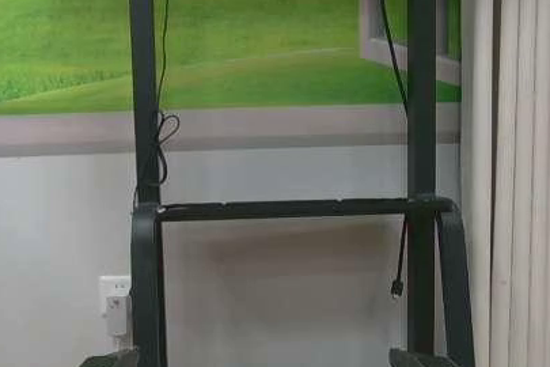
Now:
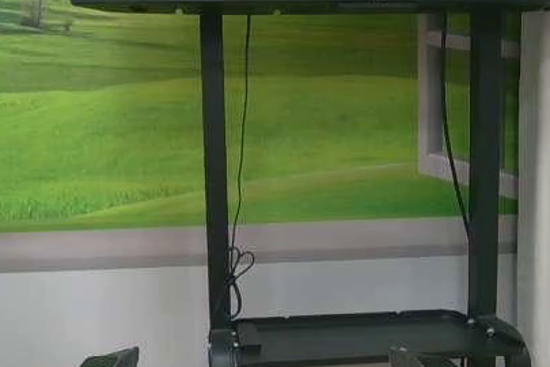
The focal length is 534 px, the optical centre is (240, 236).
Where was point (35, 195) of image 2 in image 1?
out of view
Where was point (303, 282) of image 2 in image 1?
[242, 170]
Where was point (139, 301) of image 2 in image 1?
[74, 189]
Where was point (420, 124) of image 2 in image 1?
[360, 7]
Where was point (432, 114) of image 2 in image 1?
out of view
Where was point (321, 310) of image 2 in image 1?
[261, 200]
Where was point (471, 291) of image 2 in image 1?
[410, 171]
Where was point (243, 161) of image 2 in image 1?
[180, 44]
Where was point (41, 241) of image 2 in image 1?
out of view
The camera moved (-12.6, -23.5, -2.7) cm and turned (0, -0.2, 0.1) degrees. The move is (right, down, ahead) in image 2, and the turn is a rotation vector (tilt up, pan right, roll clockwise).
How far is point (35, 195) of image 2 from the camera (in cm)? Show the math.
Same point in image 1: out of view, so can't triangulate
Depth by eye ≈ 110.0 cm
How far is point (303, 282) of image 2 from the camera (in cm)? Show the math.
Same point in image 1: (242, 170)
Lens distortion: small
Without the rotation = (242, 170) rotated by (0, 0.2, -0.1) degrees = (244, 170)
Shift in y = 170 - 282 = -112 px
Pixels from centre = 170 - 236 = -66 px
Depth = (focal length * move down - pixels from centre * move ahead) / shift = (534 * (-23.5) - (-66) * (-2.7)) / (-112) = (-12549 - 178.2) / (-112) = -12727.2 / (-112) = 113.6 cm
